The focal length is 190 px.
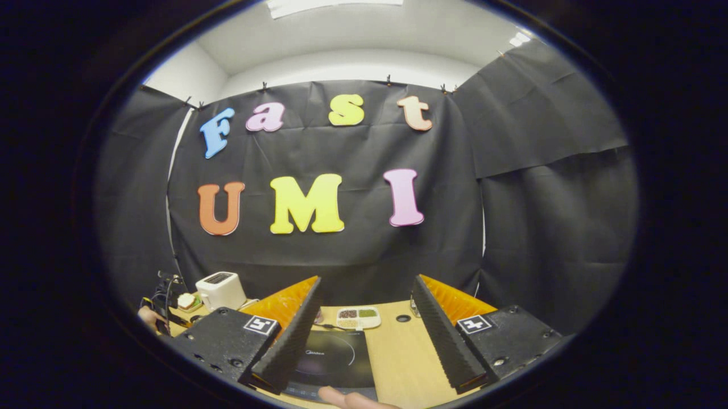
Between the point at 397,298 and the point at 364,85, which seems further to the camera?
the point at 364,85

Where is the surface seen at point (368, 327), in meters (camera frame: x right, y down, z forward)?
(0.013, 0.457, 0.498)

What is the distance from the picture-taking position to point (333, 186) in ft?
2.85

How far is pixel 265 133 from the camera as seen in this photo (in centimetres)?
85.7

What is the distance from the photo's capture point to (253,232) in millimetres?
788

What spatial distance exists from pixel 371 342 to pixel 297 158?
0.95m

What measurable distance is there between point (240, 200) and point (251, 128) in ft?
1.63

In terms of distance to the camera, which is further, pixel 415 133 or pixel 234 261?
pixel 415 133

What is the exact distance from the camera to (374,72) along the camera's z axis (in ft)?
3.30

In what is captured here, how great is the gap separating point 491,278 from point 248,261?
1275 mm

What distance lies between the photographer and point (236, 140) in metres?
0.81

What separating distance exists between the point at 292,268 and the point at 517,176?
45.74 inches

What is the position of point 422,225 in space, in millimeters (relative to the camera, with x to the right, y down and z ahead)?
(285, 92, 869)

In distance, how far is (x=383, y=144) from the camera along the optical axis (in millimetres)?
900

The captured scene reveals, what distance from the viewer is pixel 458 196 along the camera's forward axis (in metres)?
0.88

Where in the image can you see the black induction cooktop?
(335, 355)

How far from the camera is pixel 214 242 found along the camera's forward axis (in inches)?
28.66
